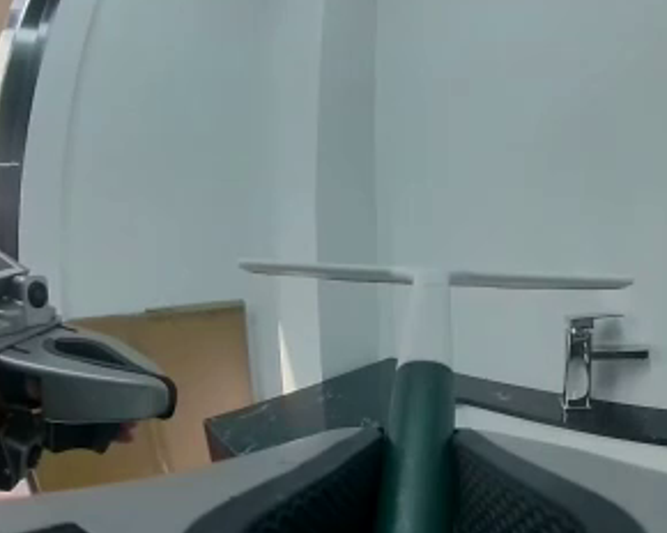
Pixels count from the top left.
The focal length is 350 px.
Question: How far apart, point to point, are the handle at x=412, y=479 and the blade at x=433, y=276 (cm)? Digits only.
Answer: 8.7

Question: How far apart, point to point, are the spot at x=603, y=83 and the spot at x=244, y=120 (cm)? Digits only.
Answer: 95.5

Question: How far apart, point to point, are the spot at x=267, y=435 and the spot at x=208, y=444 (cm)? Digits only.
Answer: 13.2

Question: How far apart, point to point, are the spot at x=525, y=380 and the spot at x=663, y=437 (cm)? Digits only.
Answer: 28.9

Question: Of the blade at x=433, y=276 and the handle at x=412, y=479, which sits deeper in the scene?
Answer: blade

